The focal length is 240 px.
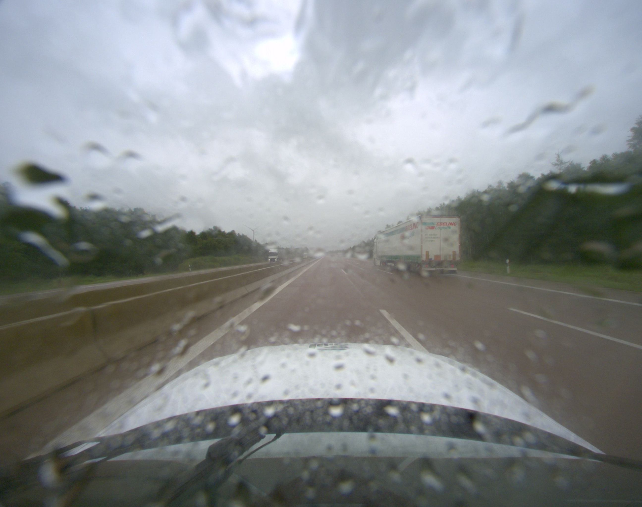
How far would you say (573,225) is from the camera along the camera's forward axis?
26.3m

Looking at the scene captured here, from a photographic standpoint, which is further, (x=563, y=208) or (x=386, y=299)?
(x=563, y=208)

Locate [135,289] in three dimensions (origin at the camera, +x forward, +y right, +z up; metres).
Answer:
(6.91, -5.47, -1.07)

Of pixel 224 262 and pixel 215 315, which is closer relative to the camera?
pixel 215 315

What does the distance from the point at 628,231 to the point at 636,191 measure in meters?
3.72

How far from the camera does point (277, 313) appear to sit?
6193 mm

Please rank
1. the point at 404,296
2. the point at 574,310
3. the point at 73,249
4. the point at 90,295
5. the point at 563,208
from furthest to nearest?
the point at 73,249 > the point at 563,208 > the point at 404,296 > the point at 574,310 > the point at 90,295

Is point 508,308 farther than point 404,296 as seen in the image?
No

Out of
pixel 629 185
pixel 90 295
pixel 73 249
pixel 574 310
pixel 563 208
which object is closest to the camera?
pixel 90 295

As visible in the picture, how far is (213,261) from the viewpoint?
56.4m

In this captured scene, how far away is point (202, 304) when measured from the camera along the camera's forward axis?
5941 millimetres

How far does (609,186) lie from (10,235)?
167 feet

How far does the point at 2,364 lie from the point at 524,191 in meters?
51.7

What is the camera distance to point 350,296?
8702 mm

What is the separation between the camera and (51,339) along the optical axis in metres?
2.85

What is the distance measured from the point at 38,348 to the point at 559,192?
39.6 meters

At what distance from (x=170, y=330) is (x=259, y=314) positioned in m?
2.02

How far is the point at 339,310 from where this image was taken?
6.54 m

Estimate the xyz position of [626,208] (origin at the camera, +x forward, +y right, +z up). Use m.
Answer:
(20.45, 25.59, 3.67)

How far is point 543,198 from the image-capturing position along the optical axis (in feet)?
91.0

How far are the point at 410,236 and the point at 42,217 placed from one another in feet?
202

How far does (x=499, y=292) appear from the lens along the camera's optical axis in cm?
888

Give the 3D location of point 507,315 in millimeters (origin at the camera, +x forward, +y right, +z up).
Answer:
(5756, 4355, -1505)
